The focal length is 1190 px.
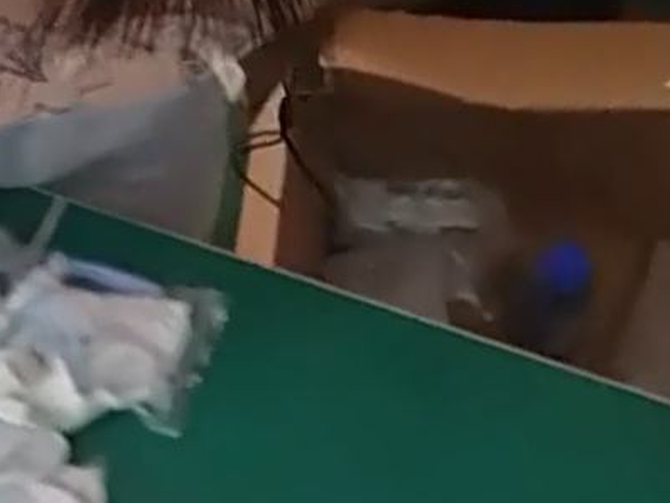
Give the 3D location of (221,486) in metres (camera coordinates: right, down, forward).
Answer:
(-0.051, 0.107, 0.534)

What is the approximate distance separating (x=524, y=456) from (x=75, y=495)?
19.7cm

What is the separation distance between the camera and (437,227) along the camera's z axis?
1247 mm

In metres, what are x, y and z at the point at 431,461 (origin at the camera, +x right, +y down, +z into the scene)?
(0.044, 0.095, 0.538)

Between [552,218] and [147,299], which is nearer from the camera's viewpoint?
[147,299]

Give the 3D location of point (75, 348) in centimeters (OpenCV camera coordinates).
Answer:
(-11.0, 4.1, 49.6)

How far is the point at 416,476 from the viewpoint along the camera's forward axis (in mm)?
537

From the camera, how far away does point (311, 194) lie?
1.236 m

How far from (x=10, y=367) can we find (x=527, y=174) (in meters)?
0.863

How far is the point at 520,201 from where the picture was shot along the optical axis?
125.3 centimetres

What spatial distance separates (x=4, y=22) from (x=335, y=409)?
0.310 meters

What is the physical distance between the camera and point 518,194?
125.4 centimetres

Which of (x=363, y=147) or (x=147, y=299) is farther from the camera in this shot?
(x=363, y=147)

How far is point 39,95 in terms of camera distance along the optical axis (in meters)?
0.302

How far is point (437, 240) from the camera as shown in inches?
48.61

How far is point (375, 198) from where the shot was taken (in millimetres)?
1245

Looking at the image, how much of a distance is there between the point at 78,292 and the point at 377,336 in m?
0.141

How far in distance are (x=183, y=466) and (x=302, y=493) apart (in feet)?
0.184

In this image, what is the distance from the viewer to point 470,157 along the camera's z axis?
1.256 metres

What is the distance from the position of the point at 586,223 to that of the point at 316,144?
0.297 m

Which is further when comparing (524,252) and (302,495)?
(524,252)
